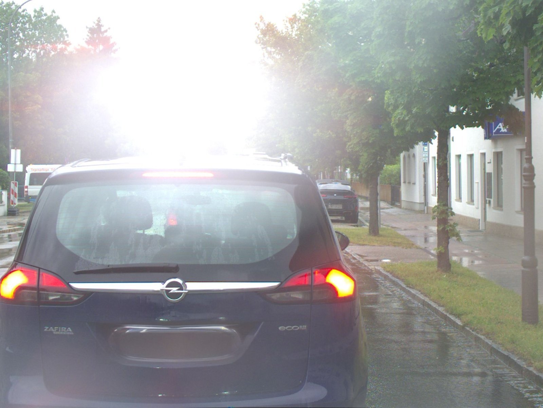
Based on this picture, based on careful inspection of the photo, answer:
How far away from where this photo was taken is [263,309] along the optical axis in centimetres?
501

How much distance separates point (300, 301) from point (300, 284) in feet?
0.31

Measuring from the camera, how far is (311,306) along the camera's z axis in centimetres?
513

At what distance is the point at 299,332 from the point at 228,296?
13.5 inches

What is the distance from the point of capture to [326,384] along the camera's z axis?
505 centimetres

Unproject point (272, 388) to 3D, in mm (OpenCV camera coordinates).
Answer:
(4, 787, 5003)

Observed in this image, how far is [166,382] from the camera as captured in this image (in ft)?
16.3

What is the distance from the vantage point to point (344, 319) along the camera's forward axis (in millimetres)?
5077

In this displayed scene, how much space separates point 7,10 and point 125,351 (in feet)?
181

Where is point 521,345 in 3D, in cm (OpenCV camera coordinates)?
(215, 121, 1000)

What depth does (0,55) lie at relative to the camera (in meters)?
57.0

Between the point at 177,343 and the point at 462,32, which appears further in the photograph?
the point at 462,32

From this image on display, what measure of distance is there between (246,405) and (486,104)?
12.5 m

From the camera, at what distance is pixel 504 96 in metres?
16.9

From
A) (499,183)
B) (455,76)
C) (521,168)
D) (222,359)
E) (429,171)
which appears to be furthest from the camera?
(429,171)

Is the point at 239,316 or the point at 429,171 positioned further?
the point at 429,171

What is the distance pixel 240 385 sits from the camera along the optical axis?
5021 mm

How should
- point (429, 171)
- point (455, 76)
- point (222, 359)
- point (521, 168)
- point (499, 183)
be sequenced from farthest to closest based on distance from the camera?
point (429, 171) > point (499, 183) > point (521, 168) > point (455, 76) > point (222, 359)

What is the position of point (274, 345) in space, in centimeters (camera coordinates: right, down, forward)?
(1, 61, 504)

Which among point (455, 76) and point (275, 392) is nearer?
point (275, 392)

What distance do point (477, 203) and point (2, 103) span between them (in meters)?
27.8

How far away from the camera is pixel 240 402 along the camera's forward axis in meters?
4.99

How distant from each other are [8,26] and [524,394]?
182 feet
